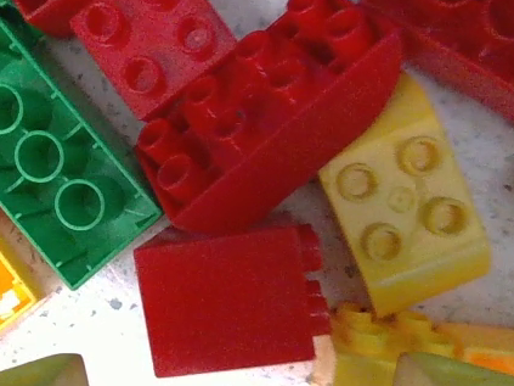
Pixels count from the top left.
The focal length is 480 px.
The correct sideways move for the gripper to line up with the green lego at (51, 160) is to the left.
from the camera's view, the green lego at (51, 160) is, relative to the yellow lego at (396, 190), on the left.
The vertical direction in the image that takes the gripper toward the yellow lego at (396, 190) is up.
